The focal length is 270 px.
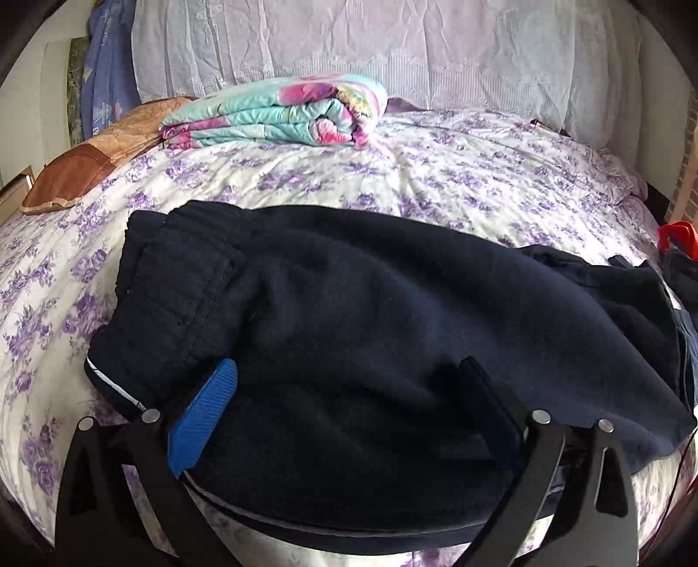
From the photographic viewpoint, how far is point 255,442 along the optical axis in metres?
0.08

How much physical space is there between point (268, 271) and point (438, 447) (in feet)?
0.33

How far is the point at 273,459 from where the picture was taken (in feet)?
0.26

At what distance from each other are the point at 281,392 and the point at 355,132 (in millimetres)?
416

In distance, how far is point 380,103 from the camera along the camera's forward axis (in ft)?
1.69

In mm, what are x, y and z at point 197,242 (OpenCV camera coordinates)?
(-72, -21, 113)

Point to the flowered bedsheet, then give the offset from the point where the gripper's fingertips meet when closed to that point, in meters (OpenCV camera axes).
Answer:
[458, 174], offset (0.181, -0.215, 0.249)

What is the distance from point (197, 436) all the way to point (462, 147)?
69.6cm

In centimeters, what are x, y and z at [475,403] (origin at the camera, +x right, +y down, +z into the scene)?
(4.7, 4.3, 8.3)

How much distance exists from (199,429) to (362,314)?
7.8 centimetres

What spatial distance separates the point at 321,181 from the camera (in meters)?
0.27

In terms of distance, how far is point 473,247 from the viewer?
4.96 inches

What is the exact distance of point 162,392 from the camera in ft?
0.27

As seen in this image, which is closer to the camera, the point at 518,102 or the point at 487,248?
the point at 487,248

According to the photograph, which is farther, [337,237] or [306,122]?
[306,122]

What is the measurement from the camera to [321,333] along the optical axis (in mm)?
105

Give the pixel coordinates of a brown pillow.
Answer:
[87, 165]

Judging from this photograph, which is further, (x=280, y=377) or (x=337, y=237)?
(x=337, y=237)

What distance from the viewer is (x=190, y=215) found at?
0.12 meters
